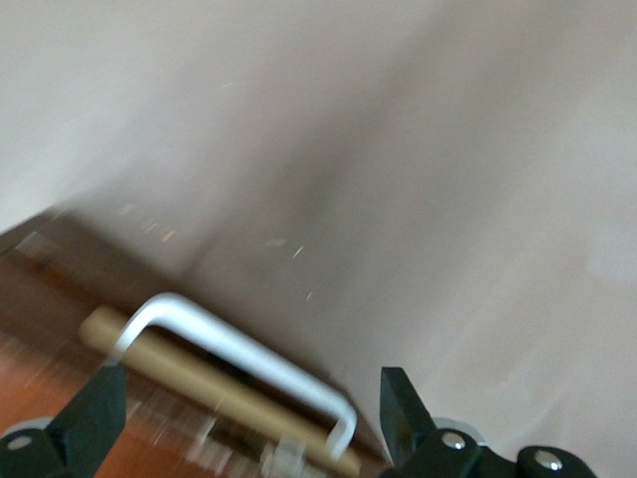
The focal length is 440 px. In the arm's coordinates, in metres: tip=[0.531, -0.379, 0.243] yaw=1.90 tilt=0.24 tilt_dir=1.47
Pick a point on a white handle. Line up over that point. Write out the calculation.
White handle: pixel (169, 309)
Spot straight below the gripper: (210, 231)
Gap right in the picture ~ -0.034 m
Gap up in the picture ~ -0.006 m
Picture right, in the arm's axes = (cos(yaw), sin(yaw)) = (cos(1.90), sin(1.90)) = (-0.323, 0.946)
Picture up, in the arm's axes = (-sin(yaw), cos(yaw)) = (-0.946, -0.323)
Move = gap right * picture right + gap up * picture up = -0.034 * (-0.323, 0.946) + (-0.006) * (-0.946, -0.323) = (0.017, -0.030) m
Goal = tip + move = (0.531, -0.379) + (0.017, -0.030) = (0.548, -0.409) m
Distance to move = sqrt(0.017**2 + (-0.030)**2) = 0.034 m
Already lined up (within 0.02 m)? 0.034 >= 0.02, so no
